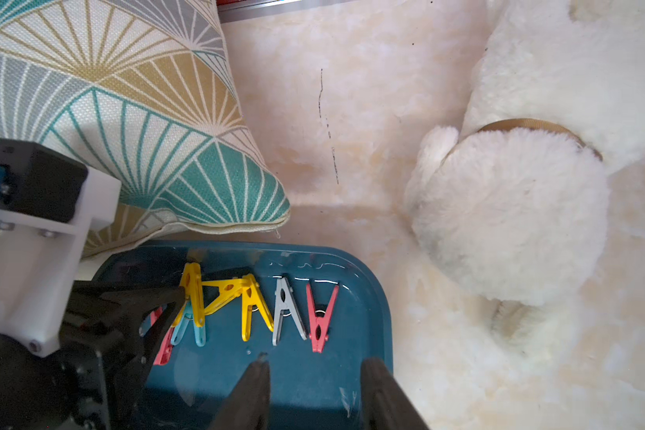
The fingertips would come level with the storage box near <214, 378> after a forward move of 4 in.
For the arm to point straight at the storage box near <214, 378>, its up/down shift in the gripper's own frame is 5 in down.
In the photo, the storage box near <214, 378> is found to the left of the gripper.
